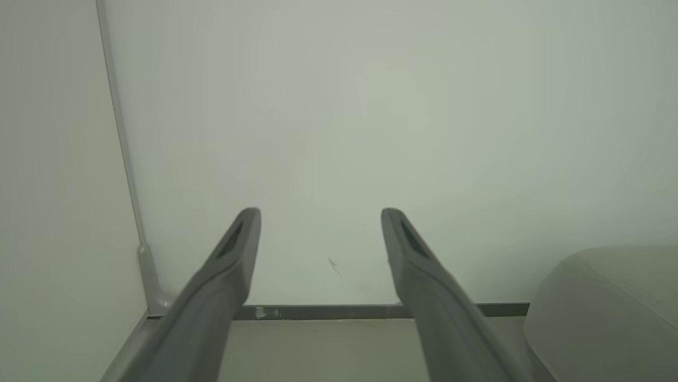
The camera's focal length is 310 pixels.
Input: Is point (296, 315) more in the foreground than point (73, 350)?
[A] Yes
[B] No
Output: B
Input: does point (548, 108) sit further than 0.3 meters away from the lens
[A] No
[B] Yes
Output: B
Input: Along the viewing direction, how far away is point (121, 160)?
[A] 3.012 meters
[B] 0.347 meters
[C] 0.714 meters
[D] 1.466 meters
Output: C
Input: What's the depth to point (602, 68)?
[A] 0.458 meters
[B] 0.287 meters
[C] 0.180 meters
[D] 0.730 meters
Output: D
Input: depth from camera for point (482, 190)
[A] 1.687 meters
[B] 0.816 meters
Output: B
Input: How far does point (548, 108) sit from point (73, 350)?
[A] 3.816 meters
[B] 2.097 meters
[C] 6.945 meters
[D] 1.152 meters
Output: D
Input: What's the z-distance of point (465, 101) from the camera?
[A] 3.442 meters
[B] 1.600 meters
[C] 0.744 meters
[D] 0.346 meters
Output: C
